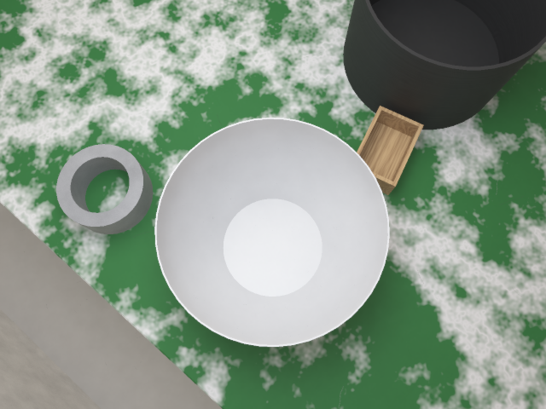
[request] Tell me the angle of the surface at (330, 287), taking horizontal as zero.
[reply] Around 57 degrees
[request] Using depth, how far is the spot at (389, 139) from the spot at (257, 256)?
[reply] Around 25.1 cm
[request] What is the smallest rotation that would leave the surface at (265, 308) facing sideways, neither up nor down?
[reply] Around 36 degrees
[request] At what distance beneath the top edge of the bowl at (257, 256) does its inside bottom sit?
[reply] Around 13.1 cm
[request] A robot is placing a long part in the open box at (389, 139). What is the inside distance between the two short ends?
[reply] Around 8.8 cm
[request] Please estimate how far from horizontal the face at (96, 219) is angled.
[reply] Around 0 degrees
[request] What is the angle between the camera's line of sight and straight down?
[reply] Around 15 degrees
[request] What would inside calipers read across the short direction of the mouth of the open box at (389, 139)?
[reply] Around 5.5 cm
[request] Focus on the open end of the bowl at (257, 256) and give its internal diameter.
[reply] Around 24.7 cm
